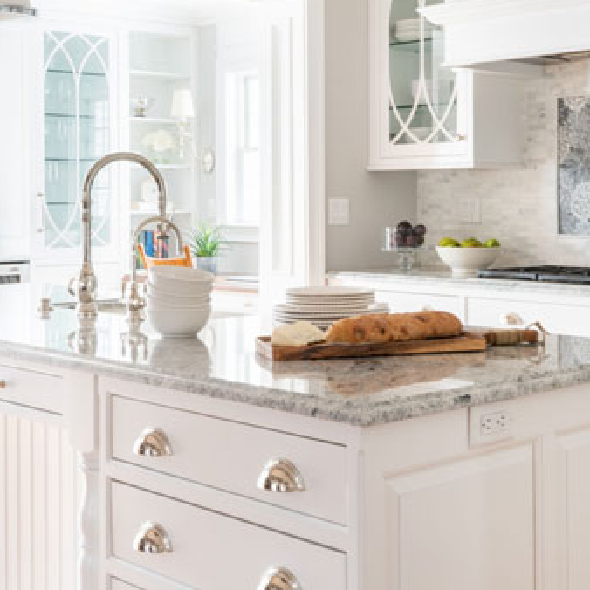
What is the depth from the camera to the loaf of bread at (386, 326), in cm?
231.8
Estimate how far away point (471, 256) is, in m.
4.75
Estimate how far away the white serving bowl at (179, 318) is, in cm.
259.4
